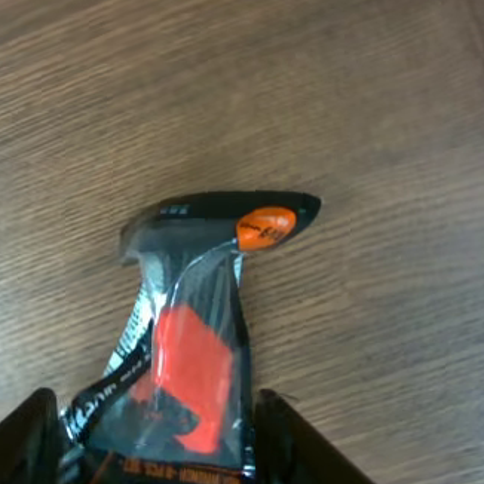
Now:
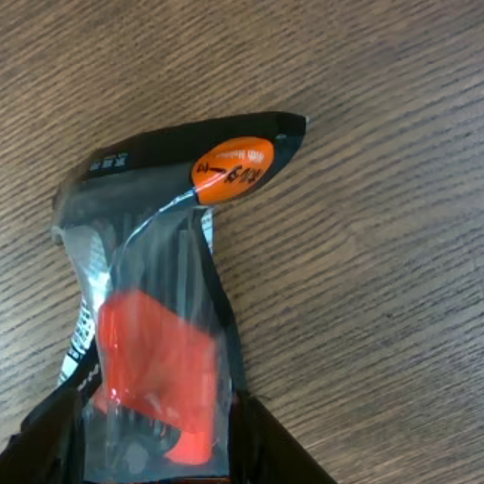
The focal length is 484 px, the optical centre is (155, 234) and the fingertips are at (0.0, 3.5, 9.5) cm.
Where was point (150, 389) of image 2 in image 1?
[183, 383]
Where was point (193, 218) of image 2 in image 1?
[229, 260]
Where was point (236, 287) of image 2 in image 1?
[253, 317]
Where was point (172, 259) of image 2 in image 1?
[211, 287]
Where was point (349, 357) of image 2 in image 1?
[334, 386]
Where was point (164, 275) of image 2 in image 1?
[204, 298]
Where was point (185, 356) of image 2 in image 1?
[211, 362]
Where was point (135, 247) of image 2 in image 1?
[190, 273]
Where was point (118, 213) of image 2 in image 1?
[179, 247]
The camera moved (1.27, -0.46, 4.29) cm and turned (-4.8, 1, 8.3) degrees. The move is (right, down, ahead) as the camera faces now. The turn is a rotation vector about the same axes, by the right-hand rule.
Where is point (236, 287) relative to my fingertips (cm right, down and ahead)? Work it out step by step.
Same point in image 1: (253, 317)
Lens distortion: small
With the camera's turn undone = (253, 317) rotated by (4.8, -1, -8.3) degrees = (251, 262)
Shift in y = 262 - 287 = -25 px
Pixels from centre = 262 - 234 = 28 px
Depth = (focal length * move down - pixels from centre * move ahead) / shift = (484 * (-0.46) - 28 * 4.29) / (-25) = (-222.64 - 120.12) / (-25) = -342.76 / (-25) = 13.7 cm
Right of the camera = (x - centre x) * depth / focal length = (236 - 155) * 13.7 / 484 = 2.3 cm
Down from the camera = (y - centre y) * depth / focal length = (287 - 234) * 13.7 / 484 = 1.5 cm
Offset = (right, down, depth) - fingertips = (2.3, 1.5, 13.7) - (0.0, 3.5, 9.5) = (2.3, -2.0, 4.2) cm
Between the fingers? no
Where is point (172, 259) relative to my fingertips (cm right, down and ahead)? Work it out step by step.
Same point in image 1: (211, 287)
Lens distortion: small
With the camera's turn undone = (211, 287) rotated by (4.8, -1, -8.3) degrees = (206, 238)
Shift in x = 206 - 172 = 34 px
Pixels from centre = 206 - 155 = 51 px
Depth = (focal length * move right - pixels from centre * move ahead) / shift = (484 * 1.27 - 51 * 4.29) / 34 = (614.68 - 218.79) / 34 = 395.89 / 34 = 11.6 cm
Right of the camera = (x - centre x) * depth / focal length = (172 - 155) * 11.6 / 484 = 0.4 cm
Down from the camera = (y - centre y) * depth / focal length = (259 - 234) * 11.6 / 484 = 0.6 cm
Offset = (right, down, depth) - fingertips = (0.4, 0.6, 11.6) - (0.0, 3.5, 9.5) = (0.4, -2.9, 2.1) cm
Between the fingers? no
